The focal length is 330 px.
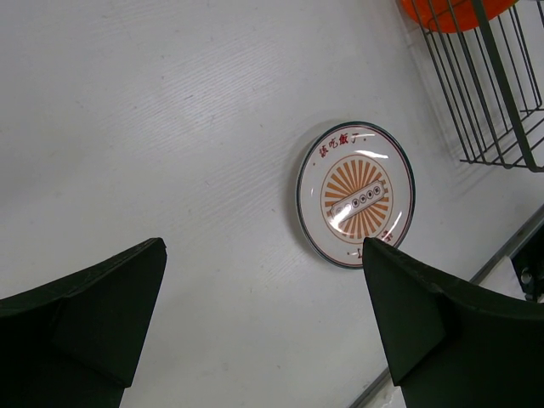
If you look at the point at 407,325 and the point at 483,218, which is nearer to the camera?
the point at 407,325

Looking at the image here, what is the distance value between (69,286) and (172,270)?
0.796 feet

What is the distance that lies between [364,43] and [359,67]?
32 millimetres

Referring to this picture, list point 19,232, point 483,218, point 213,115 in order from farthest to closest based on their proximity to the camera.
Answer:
1. point 483,218
2. point 213,115
3. point 19,232

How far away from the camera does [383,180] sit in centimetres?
43.2

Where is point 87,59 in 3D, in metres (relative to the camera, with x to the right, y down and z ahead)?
(-0.166, -0.133, 0.292)

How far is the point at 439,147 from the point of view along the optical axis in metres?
0.478

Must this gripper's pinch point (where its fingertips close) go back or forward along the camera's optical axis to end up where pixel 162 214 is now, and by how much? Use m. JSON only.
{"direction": "forward", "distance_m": 0.170}

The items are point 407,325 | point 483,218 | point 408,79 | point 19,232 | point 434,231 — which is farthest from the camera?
point 483,218

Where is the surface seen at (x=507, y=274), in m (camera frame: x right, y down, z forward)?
(0.391, 0.110, 0.551)

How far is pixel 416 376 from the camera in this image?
0.095 meters

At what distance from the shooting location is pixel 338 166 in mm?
401

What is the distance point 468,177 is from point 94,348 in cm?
54.9

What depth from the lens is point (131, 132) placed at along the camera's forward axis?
309mm

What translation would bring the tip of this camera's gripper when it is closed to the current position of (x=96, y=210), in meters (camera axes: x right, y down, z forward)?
(-0.153, -0.015, 0.146)

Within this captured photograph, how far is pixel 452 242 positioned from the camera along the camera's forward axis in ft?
1.634

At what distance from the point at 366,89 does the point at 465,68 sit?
19.3 cm

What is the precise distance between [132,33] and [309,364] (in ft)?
1.324

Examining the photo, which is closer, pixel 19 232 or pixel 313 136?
pixel 19 232

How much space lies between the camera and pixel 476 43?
0.500 m

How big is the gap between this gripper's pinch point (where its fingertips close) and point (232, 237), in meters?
0.208

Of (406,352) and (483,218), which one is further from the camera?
(483,218)

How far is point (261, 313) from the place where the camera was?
371 millimetres

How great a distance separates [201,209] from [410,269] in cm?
26.3

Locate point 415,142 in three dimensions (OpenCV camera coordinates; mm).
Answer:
(194, -92, 457)

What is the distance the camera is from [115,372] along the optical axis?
0.105m

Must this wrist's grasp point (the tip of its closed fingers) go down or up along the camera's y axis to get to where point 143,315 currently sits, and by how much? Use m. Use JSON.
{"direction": "down", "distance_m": 0.025}
